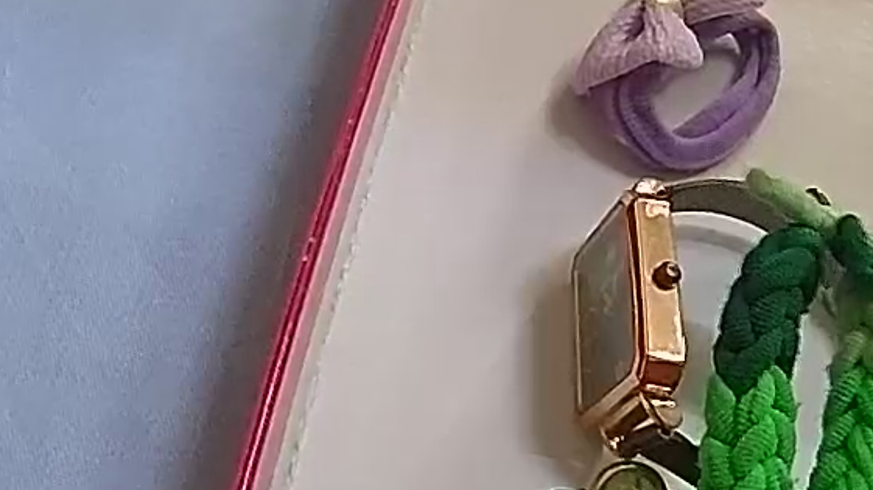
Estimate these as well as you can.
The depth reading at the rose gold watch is 138 millimetres.
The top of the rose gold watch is 21 millimetres above the bed.
